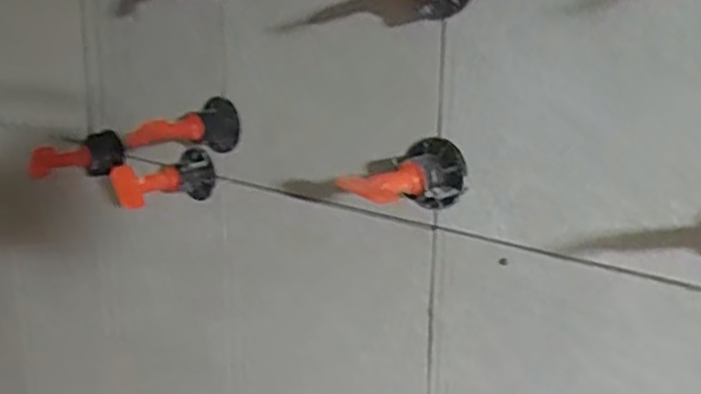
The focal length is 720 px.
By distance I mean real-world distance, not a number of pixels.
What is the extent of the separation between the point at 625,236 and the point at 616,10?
3.27 inches

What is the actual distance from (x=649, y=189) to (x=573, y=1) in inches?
2.96

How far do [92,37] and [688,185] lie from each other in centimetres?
41.0

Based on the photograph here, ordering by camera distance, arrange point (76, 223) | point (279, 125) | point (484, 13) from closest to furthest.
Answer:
point (484, 13) → point (279, 125) → point (76, 223)

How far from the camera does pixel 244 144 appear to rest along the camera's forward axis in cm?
40.9

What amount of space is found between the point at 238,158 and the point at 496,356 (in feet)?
0.607

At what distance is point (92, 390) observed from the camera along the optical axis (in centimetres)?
59.2

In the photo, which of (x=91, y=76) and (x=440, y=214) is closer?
(x=440, y=214)

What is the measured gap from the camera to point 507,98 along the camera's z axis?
11.71 inches

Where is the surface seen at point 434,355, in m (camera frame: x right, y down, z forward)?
(0.040, 0.076, 0.344)

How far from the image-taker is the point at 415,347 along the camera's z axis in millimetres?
353

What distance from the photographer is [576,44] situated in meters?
0.270

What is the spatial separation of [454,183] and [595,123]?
0.065m

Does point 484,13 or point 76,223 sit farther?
point 76,223

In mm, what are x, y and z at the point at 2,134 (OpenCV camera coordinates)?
(-334, -60, 686)

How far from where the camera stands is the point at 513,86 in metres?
0.293

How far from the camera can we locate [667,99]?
254 mm

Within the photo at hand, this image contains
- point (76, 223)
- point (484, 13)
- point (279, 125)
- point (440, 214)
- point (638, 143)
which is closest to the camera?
point (638, 143)

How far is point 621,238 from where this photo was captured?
271mm

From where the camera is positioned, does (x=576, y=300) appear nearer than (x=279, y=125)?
Yes

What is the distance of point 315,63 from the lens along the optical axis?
36.3cm

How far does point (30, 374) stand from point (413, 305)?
0.473 metres

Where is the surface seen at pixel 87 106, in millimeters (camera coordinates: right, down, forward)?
(-215, -74, 587)
